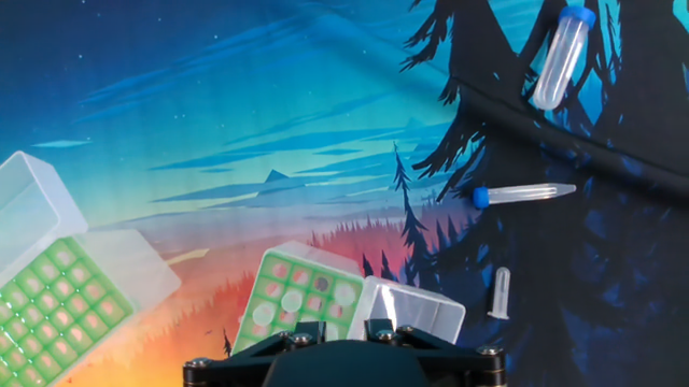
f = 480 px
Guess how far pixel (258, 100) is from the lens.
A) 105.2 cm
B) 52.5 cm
B
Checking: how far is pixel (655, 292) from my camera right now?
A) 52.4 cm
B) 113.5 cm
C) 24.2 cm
A
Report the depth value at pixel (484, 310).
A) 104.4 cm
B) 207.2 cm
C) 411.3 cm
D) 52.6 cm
D
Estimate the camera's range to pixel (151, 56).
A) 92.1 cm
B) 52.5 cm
B
